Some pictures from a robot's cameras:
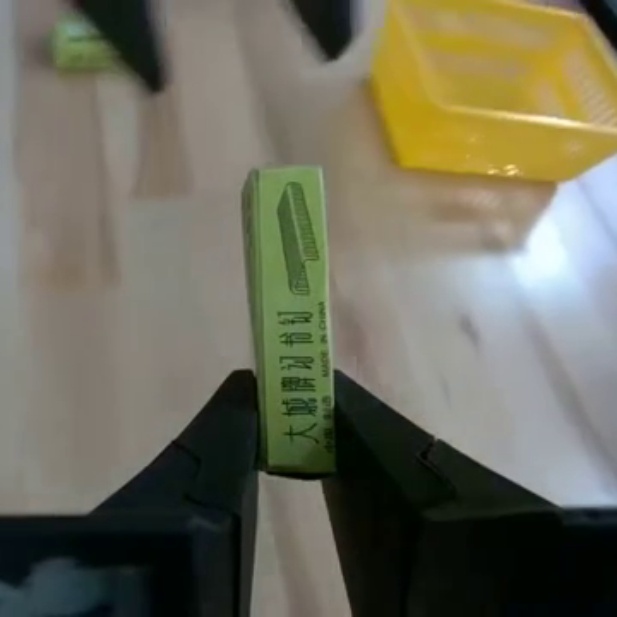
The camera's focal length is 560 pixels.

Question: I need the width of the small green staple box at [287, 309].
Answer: Around 12 millimeters across.

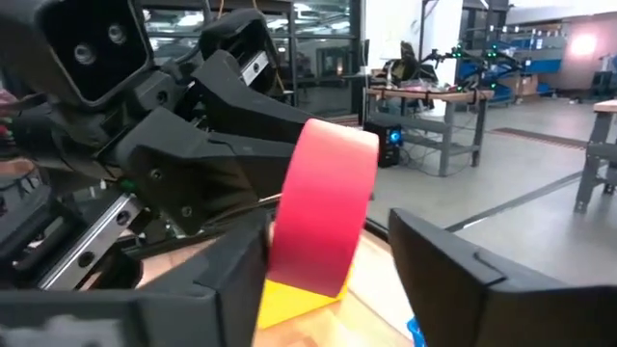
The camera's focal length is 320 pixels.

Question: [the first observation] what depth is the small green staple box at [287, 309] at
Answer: 92 millimeters from the camera.

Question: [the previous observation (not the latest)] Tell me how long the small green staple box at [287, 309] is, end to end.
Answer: I'd guess 51 millimeters.

